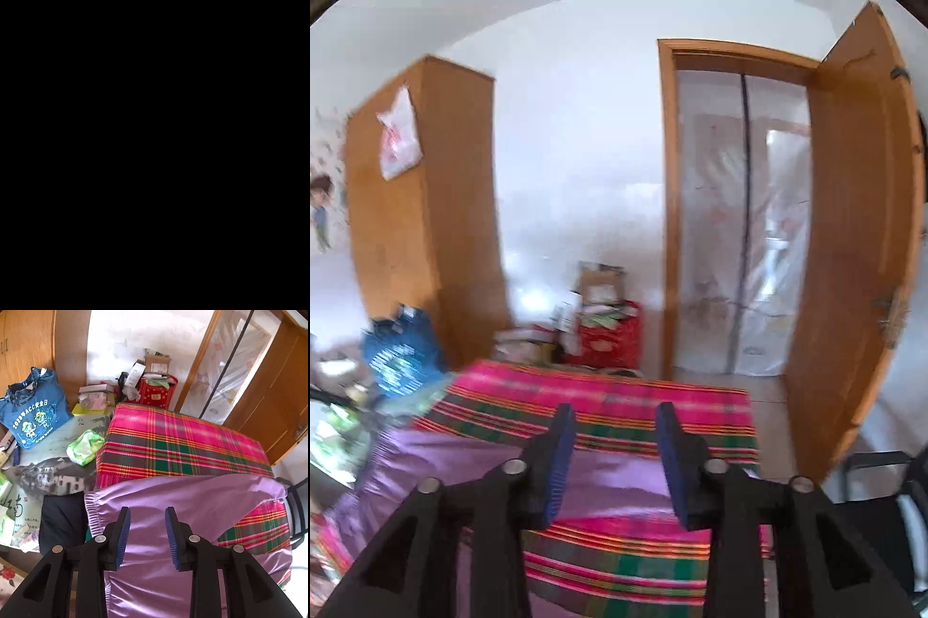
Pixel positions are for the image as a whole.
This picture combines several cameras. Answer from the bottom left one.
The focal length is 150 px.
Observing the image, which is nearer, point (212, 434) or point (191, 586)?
point (191, 586)

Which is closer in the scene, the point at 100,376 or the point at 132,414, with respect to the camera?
the point at 132,414

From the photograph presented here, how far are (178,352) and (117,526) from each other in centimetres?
136.5

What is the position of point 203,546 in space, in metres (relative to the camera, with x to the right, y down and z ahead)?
(0.027, 0.044, 0.068)

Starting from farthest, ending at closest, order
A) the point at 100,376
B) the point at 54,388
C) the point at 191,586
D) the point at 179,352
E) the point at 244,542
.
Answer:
the point at 100,376 → the point at 179,352 → the point at 54,388 → the point at 244,542 → the point at 191,586

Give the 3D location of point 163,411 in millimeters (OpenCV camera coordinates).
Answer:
(41, -209, 560)

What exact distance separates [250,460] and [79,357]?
135.0 centimetres

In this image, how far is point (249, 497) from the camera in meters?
0.405

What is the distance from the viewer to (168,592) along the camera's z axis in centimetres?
21.6

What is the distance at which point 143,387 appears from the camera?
1.061 metres

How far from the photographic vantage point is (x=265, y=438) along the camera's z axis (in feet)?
3.521

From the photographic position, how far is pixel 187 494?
0.356 meters

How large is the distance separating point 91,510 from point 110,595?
183 millimetres

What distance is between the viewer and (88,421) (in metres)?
0.614

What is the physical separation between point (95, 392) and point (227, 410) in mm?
1676

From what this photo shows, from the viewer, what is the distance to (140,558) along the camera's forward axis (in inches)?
9.62

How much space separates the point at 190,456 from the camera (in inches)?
17.97
